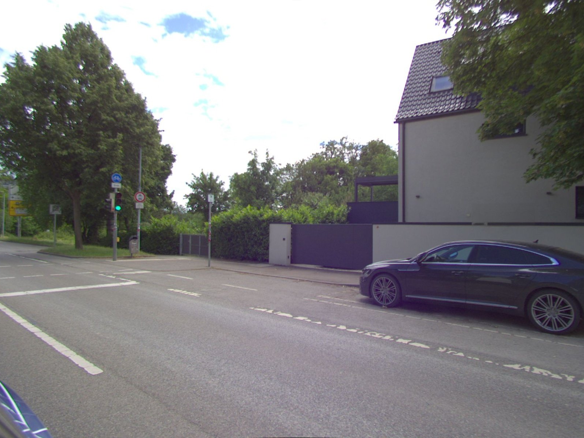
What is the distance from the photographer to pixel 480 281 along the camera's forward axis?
20.3 ft

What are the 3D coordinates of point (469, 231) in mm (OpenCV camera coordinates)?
(5088, 358, 10379)

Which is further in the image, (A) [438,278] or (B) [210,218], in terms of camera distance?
(B) [210,218]

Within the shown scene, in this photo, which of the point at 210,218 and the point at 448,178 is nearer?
the point at 448,178

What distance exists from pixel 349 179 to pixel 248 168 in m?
23.9

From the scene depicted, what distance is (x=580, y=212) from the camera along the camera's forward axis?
12.8m

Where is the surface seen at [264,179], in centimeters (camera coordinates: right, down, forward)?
(-354, -496, 4686)

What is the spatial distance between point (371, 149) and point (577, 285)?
238 ft

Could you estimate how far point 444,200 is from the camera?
49.7 feet

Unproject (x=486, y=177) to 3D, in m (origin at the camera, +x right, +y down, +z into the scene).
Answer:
(7.71, -1.59, 14.31)

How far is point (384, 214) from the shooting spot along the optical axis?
21.0 meters

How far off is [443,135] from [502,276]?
10.6 metres

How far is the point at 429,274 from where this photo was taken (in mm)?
6780

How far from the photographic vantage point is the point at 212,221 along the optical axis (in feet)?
71.7

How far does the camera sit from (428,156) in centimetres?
1551

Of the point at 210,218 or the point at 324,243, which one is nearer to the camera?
the point at 324,243

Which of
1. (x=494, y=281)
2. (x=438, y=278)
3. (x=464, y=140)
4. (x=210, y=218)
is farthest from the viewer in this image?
(x=210, y=218)

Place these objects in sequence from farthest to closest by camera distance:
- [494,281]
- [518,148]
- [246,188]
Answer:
[246,188]
[518,148]
[494,281]

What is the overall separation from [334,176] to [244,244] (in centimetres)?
5606

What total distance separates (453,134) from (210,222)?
14.2 m

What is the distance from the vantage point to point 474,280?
623 cm

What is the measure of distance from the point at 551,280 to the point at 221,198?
57209 millimetres

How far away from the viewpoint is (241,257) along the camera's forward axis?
1892 cm
